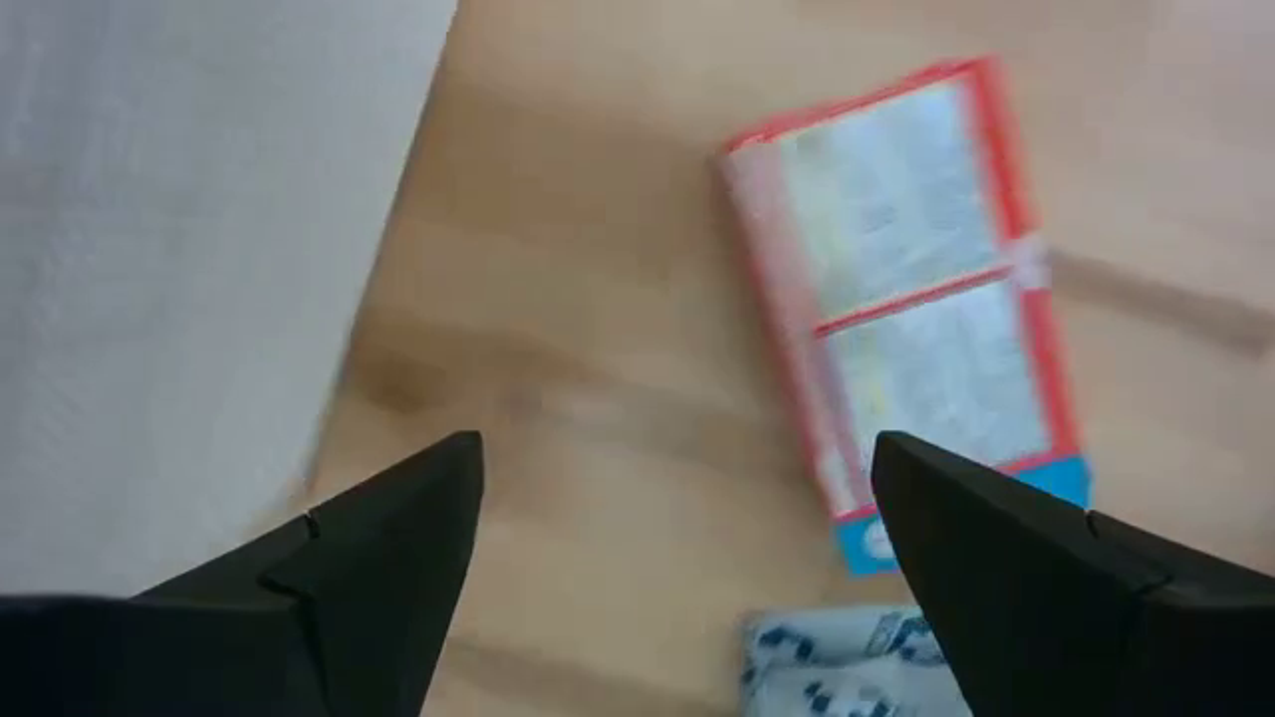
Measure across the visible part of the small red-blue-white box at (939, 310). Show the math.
True size ≈ 7.7 cm
Edge pixels: (779, 358), (1049, 279)
Apparent size = sqrt((1049 - 779)^2 + (358 - 279)^2) = 281 px
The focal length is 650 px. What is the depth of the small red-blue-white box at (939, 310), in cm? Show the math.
Distance from the camera = focal length * true size / apparent size = 650 * 7.7 / 281 = 17.8 cm
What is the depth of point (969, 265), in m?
0.180
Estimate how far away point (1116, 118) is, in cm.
18.9
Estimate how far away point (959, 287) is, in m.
0.181
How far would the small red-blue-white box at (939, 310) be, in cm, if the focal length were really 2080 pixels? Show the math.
Distance from the camera = focal length * true size / apparent size = 2080 * 7.7 / 281 = 57.0 cm
